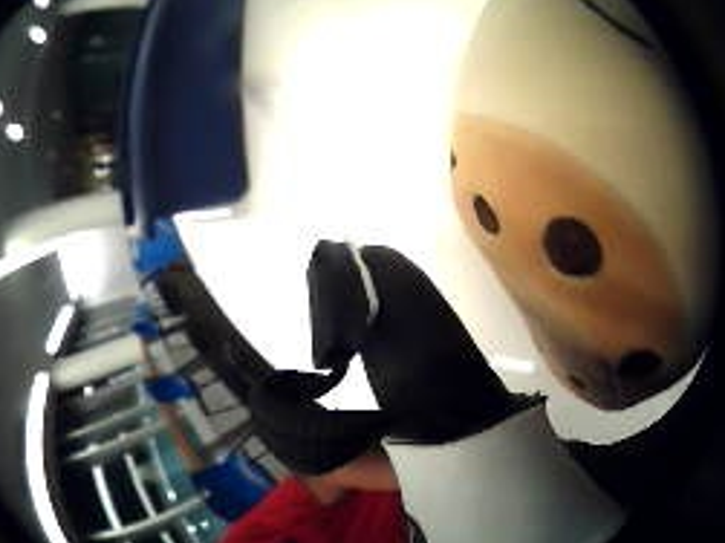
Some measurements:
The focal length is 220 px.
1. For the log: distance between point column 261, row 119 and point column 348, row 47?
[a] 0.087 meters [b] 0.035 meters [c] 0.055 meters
a
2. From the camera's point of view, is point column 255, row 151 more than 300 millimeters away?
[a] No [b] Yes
a
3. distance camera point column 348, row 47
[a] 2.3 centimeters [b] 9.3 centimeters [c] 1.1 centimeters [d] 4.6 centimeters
b
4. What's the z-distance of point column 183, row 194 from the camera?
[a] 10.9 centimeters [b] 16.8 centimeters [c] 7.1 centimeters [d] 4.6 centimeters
a
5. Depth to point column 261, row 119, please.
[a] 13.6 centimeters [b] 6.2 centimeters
a
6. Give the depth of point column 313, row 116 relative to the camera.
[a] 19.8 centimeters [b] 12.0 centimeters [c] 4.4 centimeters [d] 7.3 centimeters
b
